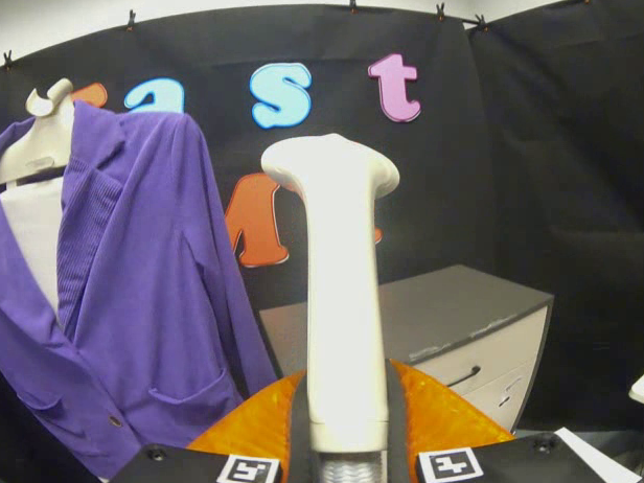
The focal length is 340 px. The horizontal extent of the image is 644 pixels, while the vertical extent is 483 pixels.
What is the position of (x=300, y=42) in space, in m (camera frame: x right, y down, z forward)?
(-0.091, -0.792, 1.003)

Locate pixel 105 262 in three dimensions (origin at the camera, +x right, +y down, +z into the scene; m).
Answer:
(-0.262, 0.032, 0.353)

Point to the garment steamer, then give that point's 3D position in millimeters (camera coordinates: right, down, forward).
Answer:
[339,301], at (6, 26, 127)

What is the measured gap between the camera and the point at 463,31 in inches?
45.33

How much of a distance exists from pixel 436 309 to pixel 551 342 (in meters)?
0.931

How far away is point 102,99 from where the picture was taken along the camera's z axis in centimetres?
86.6

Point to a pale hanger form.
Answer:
(39,138)

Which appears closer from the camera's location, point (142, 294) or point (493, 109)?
point (142, 294)

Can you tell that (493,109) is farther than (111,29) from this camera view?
Yes

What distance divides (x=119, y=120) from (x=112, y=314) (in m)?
0.277

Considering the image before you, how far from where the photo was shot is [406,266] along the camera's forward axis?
1237 millimetres

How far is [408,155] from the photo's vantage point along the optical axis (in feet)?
3.846

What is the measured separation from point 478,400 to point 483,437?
0.681 m

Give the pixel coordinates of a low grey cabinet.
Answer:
(467,331)

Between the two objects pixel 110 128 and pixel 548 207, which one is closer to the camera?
pixel 110 128

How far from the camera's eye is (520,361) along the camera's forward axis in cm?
61.4

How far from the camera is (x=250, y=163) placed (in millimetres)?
1032

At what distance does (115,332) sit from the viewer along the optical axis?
1.178 feet

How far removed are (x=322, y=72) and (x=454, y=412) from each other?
119.5 cm

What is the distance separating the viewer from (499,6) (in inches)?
52.36
